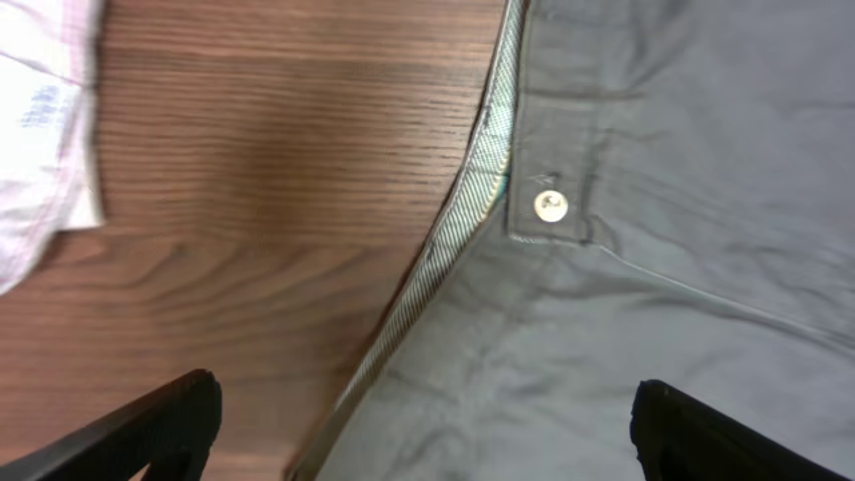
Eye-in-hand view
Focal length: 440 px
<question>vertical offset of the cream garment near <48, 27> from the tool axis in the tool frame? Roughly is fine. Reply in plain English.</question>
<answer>The TCP, moving up or down in the tool frame to center on the cream garment near <48, 27>, needs to go 7 centimeters up.</answer>
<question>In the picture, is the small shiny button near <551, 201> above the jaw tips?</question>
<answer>Yes.</answer>
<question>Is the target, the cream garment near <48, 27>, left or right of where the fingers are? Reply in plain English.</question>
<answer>To line up with the cream garment near <48, 27>, the gripper must shift left.</answer>
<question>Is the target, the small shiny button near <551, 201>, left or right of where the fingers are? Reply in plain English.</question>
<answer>To line up with the small shiny button near <551, 201>, the gripper must shift right.</answer>
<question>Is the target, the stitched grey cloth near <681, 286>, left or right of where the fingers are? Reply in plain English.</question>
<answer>To line up with the stitched grey cloth near <681, 286>, the gripper must shift right.</answer>
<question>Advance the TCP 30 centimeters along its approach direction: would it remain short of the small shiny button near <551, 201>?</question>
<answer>no</answer>
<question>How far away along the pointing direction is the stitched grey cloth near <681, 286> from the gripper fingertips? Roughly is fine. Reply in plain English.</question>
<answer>The forward distance from the fingertips along the gripper's pointing direction to the stitched grey cloth near <681, 286> is 13 centimeters.</answer>
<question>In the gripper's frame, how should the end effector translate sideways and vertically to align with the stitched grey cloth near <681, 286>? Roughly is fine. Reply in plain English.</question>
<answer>The sideways and vertical offset from the gripper's axis to the stitched grey cloth near <681, 286> is 14 centimeters to the right and 6 centimeters down.</answer>
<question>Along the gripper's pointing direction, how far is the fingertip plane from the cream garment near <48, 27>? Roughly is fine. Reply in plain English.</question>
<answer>Ignoring sideways offset, the cream garment near <48, 27> is ahead of the fingertips along the approach axis by 13 centimeters.</answer>
